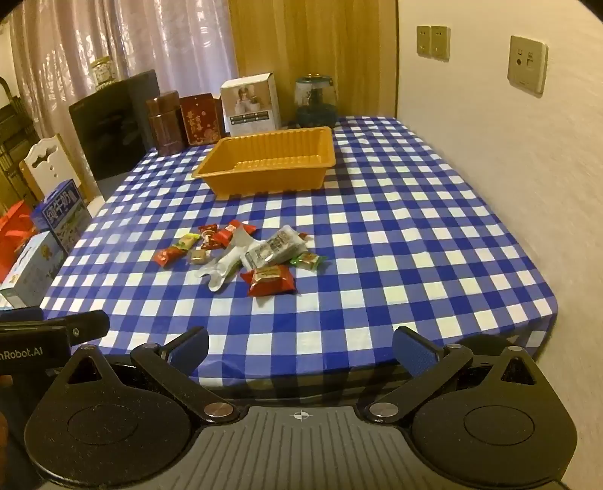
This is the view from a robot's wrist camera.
physical length of the small white packet at column 283, row 245: 0.08 m
the brown canister at column 166, row 121 to the white box at column 250, row 101 straight line: 0.26 m
range the orange plastic tray at column 256, row 152 to the small white packet at column 283, row 245: 0.37 m
